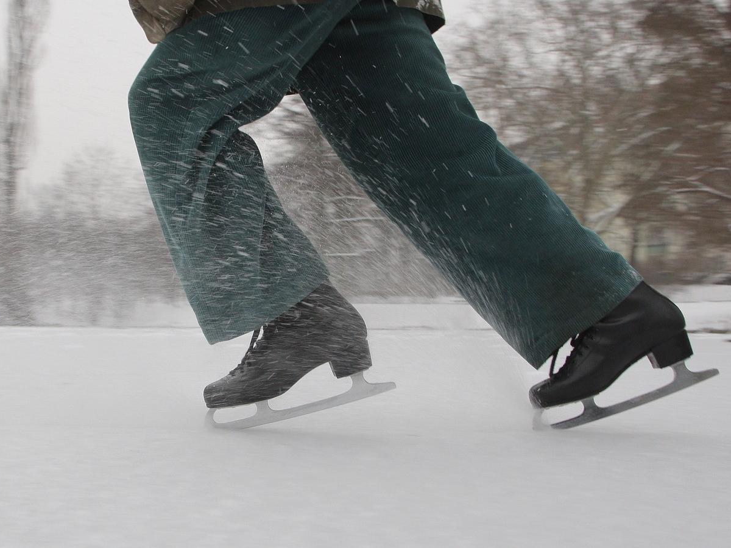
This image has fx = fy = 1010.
### Give me the longest visible dimension of the ice skate at pixel 297,358. (in meters)
0.28 meters

### how big is the skate blade at pixel 306,408 lengthwise
(in meters)
0.30 meters

